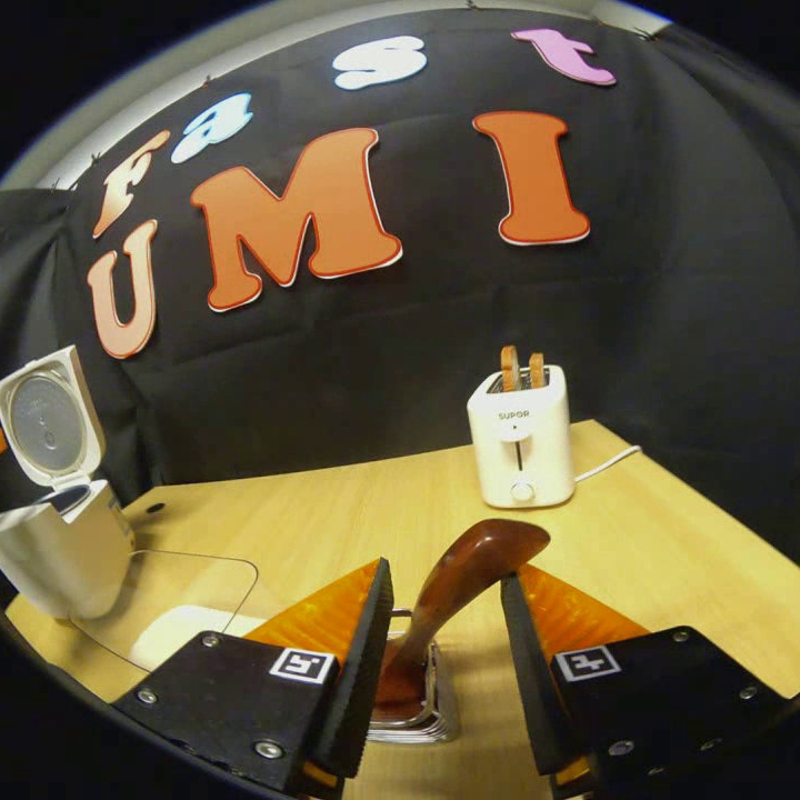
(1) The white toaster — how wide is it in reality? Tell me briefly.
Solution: For the white toaster, the width is 12 cm.
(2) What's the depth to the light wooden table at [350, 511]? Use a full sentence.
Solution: Measured from the camera, the light wooden table is 50 cm away.
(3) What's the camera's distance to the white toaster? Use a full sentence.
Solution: The distance from the camera to the white toaster is 39 cm.
